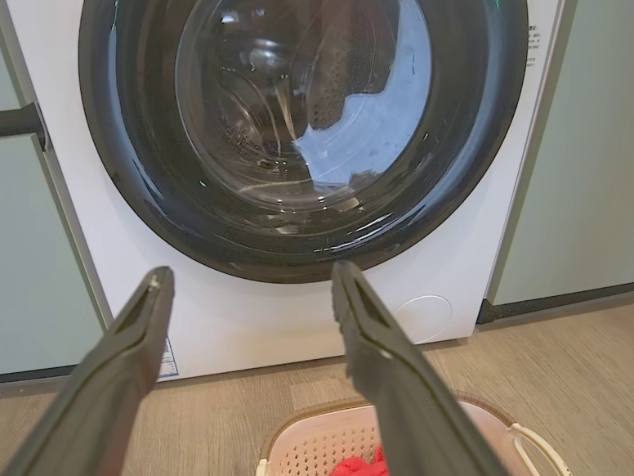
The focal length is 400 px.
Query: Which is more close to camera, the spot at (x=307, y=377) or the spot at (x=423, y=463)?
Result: Closer: the spot at (x=423, y=463)
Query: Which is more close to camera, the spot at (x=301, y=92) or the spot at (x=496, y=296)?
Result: Closer: the spot at (x=301, y=92)
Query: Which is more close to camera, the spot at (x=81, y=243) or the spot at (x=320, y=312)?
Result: Closer: the spot at (x=81, y=243)
